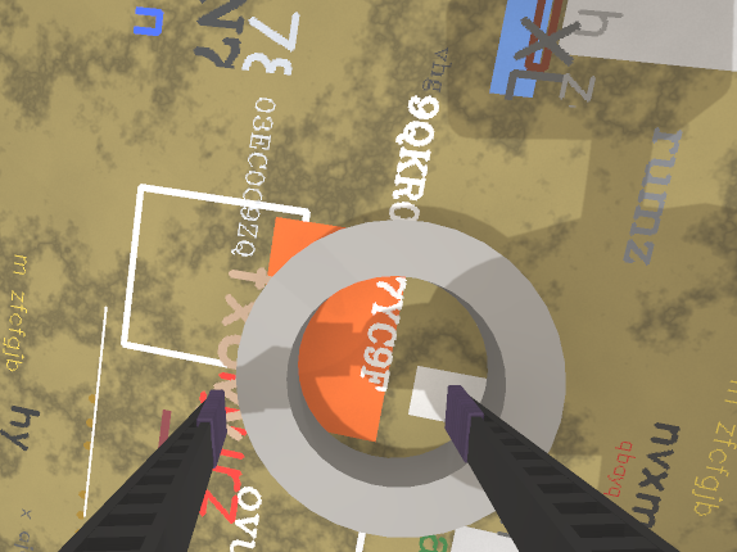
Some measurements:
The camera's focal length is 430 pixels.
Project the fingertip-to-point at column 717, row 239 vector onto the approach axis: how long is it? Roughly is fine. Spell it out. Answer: two centimetres
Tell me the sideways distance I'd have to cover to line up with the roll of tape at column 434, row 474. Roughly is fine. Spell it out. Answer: right four centimetres
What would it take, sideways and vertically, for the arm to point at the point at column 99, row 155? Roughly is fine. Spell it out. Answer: left ten centimetres / up nine centimetres
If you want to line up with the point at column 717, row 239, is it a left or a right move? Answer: right
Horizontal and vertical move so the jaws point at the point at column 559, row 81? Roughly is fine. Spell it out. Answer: right eight centimetres / up eleven centimetres
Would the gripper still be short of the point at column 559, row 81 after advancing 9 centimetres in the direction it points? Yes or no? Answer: no
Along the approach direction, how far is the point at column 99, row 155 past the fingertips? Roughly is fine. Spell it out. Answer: six centimetres
